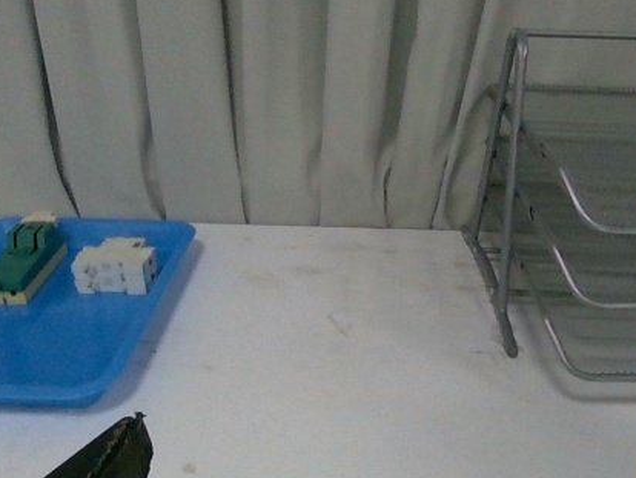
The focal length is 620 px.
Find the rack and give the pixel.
(513, 192)

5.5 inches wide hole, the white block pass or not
yes

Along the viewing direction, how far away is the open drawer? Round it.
no open drawer in view

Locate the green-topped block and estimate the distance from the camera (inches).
(23, 262), 25 inches

